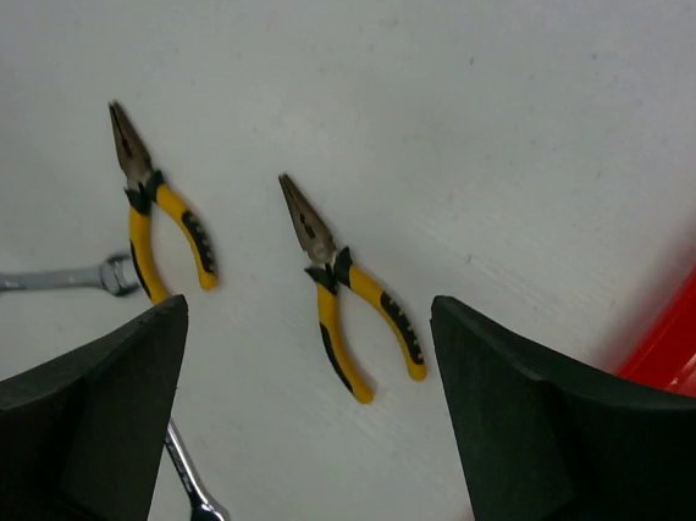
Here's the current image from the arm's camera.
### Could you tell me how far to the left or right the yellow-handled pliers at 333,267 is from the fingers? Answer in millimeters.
Right by 16 mm.

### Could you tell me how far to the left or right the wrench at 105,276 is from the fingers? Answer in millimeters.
Left by 156 mm.

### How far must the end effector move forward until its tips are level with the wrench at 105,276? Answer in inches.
5.4 in.

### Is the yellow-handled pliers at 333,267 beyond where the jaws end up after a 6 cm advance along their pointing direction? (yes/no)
Yes.

